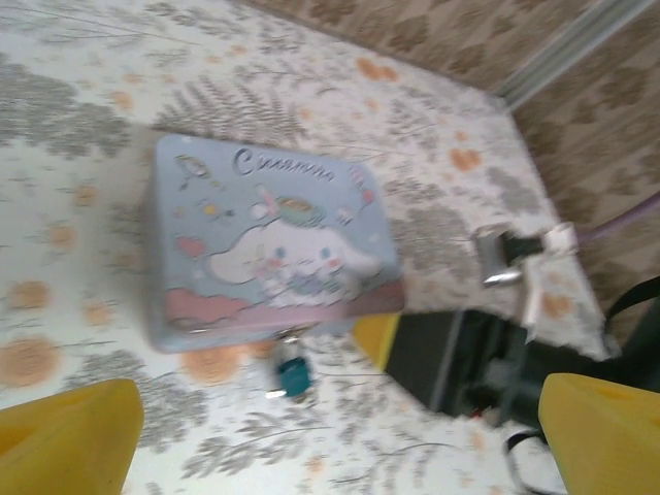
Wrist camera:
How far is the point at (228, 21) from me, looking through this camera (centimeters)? Around 43.8cm.
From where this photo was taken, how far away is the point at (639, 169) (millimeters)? 617mm, roughly.
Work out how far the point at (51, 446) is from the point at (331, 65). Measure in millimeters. It's about 516mm.
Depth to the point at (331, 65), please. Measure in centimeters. That's 50.7cm.
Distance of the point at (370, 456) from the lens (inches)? About 12.5in.
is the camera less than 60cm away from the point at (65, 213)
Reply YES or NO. YES.
